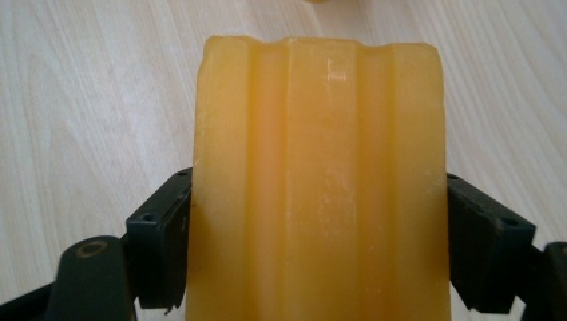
Q: Locate a ribbed amber bar and estimate the distance from the camera (m).
A: (318,181), 0.073 m
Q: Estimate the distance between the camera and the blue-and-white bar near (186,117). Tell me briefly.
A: There isn't a blue-and-white bar in this view.
